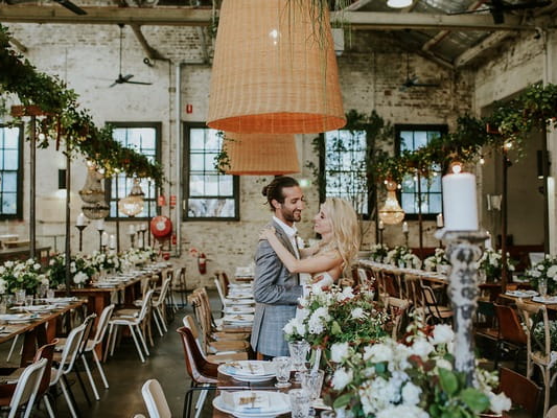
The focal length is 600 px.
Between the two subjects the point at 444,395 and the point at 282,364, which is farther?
the point at 282,364

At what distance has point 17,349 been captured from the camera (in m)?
8.05

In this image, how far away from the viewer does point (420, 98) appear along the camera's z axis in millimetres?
15248

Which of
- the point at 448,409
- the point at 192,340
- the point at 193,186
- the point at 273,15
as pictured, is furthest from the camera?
the point at 193,186

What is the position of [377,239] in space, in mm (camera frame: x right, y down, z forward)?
(2461, 764, 14946)

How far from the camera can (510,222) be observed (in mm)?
14969

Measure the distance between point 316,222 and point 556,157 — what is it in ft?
28.5

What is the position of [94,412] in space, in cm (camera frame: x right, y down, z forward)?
(-159, 176, 527)

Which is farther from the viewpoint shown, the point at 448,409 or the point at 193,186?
the point at 193,186

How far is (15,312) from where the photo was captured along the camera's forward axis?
18.8 feet

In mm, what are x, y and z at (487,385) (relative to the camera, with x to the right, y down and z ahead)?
(580, 489, 1668)

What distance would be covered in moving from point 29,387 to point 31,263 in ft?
9.99

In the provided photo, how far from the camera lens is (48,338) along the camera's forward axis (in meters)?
6.21

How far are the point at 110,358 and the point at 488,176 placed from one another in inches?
406

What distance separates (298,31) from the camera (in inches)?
82.8

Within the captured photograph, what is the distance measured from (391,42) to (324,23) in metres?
14.0

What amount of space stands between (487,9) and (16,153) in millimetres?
11493

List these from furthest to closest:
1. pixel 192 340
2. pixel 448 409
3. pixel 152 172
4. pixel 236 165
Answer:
pixel 152 172
pixel 236 165
pixel 192 340
pixel 448 409

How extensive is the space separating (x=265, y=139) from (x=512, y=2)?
7.80 meters

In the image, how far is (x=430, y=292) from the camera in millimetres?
8023

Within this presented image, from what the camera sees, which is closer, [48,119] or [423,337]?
[423,337]

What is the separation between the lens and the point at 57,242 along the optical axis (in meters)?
14.6

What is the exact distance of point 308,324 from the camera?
260 centimetres
